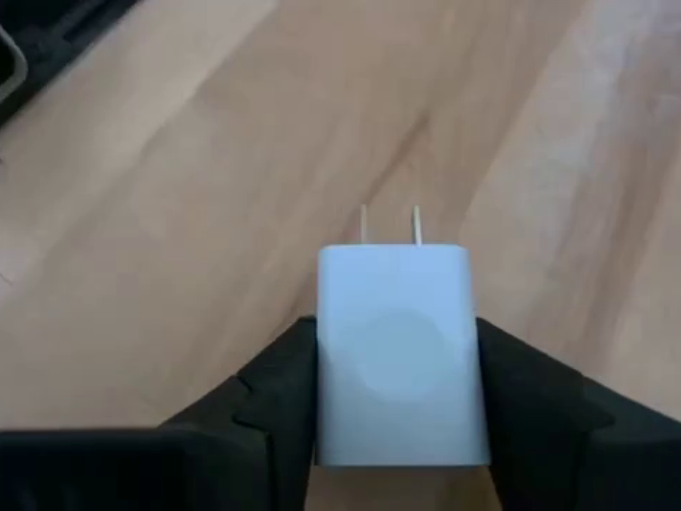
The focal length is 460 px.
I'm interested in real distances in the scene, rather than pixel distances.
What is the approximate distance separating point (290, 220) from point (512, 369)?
7.7cm

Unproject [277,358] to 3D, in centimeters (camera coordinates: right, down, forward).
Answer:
(-1.1, 1.8, 8.2)

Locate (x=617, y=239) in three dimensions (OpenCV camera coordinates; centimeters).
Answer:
(7.9, -0.5, 12.9)

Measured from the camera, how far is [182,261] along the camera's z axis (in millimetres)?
127

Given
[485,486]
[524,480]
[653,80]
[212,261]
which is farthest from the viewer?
[653,80]

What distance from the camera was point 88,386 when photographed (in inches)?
4.43

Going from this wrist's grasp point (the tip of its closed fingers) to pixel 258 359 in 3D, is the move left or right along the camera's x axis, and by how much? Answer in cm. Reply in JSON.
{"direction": "left", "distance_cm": 2.6}

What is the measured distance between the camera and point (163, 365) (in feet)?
0.376

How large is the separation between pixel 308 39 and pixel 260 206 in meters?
0.072

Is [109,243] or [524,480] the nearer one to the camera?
[524,480]

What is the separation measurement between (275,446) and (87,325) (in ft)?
0.261

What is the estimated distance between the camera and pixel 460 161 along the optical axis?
141mm

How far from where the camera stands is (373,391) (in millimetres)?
89

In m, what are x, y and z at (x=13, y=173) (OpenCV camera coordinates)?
(-0.100, -0.025, 0.140)

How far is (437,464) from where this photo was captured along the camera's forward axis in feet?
0.274

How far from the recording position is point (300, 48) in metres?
0.163

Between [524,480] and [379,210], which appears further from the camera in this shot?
[379,210]

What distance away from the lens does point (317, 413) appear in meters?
0.090

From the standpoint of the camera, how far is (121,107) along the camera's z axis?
151 mm

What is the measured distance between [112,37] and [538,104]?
0.501ft

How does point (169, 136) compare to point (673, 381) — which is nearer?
point (673, 381)

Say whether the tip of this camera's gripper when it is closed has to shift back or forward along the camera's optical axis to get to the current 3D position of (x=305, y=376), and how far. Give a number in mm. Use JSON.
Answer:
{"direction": "back", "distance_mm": 28}

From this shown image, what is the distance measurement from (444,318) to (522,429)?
2.7 cm

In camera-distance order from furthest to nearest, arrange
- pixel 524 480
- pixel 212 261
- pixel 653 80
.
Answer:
pixel 653 80 → pixel 212 261 → pixel 524 480

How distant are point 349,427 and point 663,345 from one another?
0.086m

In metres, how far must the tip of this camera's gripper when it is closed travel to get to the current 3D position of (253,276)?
0.041

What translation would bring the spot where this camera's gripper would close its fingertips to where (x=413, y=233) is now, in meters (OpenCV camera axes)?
(0.008, -0.025, 0.013)
